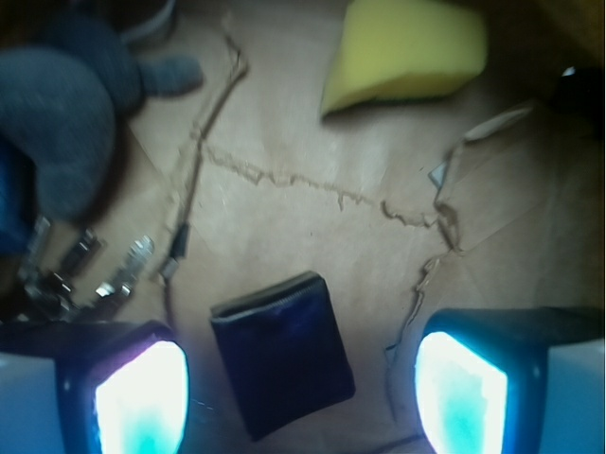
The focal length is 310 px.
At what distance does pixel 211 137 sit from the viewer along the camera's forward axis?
0.407 feet

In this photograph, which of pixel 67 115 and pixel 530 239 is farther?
pixel 530 239

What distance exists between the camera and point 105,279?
0.116 metres

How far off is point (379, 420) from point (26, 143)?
6.27 inches

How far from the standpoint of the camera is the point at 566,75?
0.121m

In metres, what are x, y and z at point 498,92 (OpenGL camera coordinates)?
(0.093, 0.062, -0.131)

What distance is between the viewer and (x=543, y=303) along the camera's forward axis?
0.419 ft

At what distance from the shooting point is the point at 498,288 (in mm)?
130

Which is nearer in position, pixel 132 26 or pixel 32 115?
pixel 32 115

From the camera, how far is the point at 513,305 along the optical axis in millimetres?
130

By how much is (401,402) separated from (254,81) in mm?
147

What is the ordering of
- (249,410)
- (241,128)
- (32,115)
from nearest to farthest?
(32,115) < (249,410) < (241,128)

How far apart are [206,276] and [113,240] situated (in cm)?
3.8

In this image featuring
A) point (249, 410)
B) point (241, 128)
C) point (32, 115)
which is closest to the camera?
point (32, 115)

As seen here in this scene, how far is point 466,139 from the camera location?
0.121 m

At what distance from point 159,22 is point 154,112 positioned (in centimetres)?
3.5

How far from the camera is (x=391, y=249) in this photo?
0.131 m

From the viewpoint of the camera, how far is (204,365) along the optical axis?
0.396ft

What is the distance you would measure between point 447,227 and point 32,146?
0.151m

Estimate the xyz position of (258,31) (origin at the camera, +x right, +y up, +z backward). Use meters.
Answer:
(-0.013, 0.084, -0.127)

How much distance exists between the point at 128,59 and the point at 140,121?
23 mm

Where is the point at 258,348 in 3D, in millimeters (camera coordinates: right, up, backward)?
(-10, -38, -102)

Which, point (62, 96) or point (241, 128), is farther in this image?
point (241, 128)
